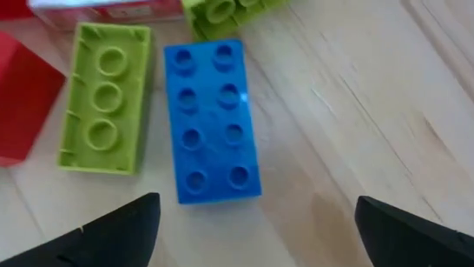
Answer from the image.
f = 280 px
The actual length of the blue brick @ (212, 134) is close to 6.2 centimeters.
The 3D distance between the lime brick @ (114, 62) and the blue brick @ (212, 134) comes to 5.7 centimeters.
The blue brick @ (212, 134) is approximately 3.0 centimeters in width.
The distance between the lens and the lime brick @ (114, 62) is 12.3 centimeters.
